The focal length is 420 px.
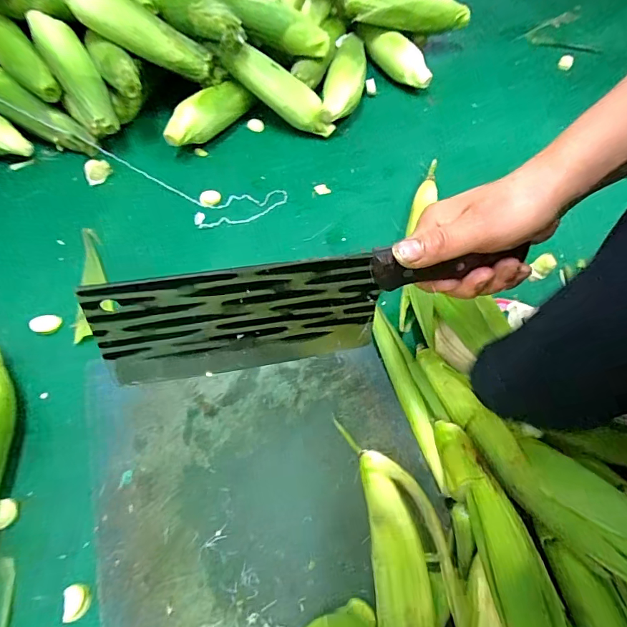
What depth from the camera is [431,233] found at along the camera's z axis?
0.270 m

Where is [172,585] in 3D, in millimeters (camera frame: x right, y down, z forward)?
(-121, 233, 358)

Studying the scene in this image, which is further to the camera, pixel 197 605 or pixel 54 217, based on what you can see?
pixel 54 217

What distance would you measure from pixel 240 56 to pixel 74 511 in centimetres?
60.9

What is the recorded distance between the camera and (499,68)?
752 mm

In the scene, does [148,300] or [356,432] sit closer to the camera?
[148,300]

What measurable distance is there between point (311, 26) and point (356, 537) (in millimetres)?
721

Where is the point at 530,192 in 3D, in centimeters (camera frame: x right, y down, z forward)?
(13.7, -7.6, 26.3)

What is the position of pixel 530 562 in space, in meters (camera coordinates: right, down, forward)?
(0.167, 0.192, 0.321)

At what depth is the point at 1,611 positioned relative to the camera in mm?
357

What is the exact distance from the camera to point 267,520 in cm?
38.6

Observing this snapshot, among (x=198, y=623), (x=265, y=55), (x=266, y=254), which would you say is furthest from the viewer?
(x=265, y=55)

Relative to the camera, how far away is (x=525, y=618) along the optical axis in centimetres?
30.2

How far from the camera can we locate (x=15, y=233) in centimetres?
56.6

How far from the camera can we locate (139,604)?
0.351 meters

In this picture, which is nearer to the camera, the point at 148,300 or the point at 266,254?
the point at 148,300

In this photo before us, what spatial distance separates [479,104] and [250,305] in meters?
0.642

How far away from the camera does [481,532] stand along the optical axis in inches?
13.32

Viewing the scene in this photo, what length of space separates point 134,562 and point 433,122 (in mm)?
724

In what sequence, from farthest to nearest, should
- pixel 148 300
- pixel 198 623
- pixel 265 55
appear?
pixel 265 55, pixel 198 623, pixel 148 300

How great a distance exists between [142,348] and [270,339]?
0.285 ft

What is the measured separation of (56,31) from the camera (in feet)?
2.048

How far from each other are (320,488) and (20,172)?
0.638m
